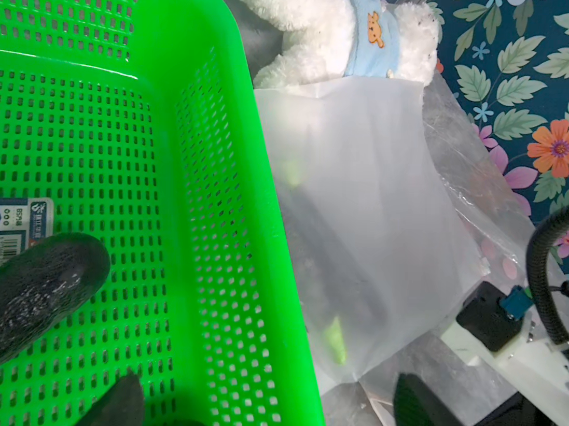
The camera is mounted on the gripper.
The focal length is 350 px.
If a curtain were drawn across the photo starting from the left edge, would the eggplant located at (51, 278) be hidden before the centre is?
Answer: yes
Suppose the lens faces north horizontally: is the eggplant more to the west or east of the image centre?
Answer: west
